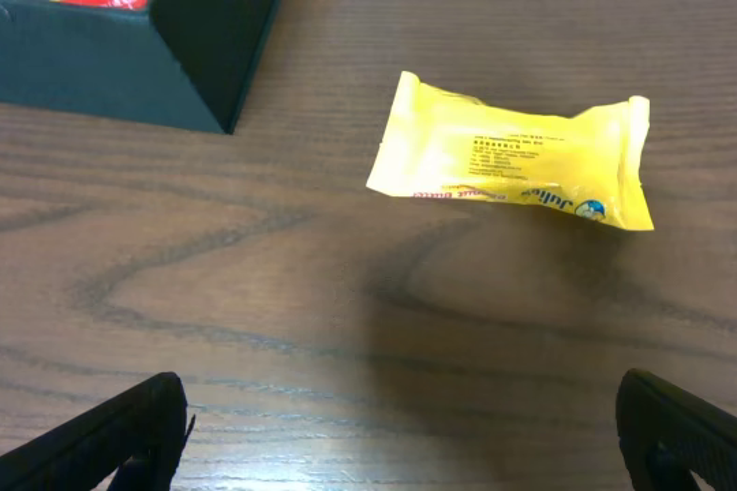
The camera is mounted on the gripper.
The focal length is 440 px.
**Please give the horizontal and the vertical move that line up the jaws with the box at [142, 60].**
Left by 10.9 centimeters, then up by 6.4 centimeters.

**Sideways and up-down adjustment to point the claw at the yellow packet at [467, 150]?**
Right by 3.3 centimeters, then up by 2.6 centimeters.

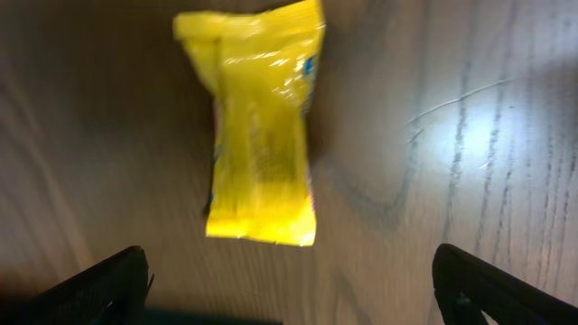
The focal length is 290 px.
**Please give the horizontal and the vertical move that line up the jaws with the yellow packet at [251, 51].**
Left by 1.6 centimeters, then up by 6.2 centimeters.

